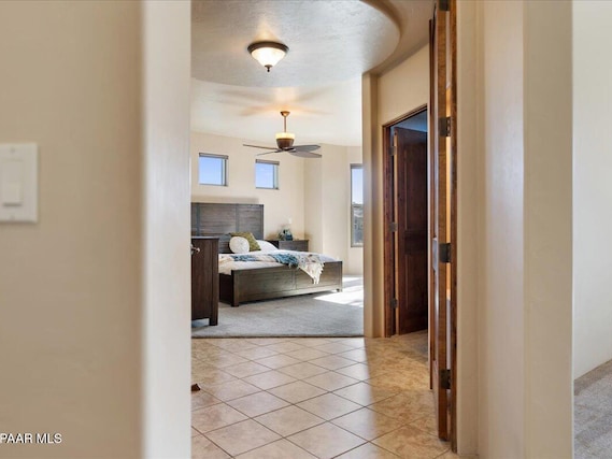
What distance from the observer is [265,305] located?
5.93 meters

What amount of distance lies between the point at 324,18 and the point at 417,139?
6.05 ft

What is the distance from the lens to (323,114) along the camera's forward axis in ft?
22.1

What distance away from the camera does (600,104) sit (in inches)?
134

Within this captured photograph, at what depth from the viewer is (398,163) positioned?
4.31m

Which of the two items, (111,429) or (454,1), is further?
(454,1)

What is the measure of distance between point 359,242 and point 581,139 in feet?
21.5

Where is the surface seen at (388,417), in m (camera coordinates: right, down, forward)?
(0.46, 1.05, 2.46)

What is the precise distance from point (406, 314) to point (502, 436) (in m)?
2.79

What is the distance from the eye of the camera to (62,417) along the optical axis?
635 mm

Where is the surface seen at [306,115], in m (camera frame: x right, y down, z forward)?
(0.00, -1.76, 6.80)

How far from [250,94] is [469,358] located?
4383mm

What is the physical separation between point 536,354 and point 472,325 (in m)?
0.70

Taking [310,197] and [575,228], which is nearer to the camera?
[575,228]

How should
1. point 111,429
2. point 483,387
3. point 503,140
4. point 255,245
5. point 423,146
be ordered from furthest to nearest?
point 255,245 → point 423,146 → point 483,387 → point 503,140 → point 111,429

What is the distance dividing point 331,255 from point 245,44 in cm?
633

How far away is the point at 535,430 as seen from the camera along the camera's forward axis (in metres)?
1.31

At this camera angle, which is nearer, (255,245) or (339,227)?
(255,245)

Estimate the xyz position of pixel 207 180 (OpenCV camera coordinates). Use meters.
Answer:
(-1.87, -0.93, 8.27)

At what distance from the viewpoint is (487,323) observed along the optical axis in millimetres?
1875

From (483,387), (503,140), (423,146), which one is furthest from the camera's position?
(423,146)

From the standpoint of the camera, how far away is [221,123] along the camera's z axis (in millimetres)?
7209

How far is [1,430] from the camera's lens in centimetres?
64
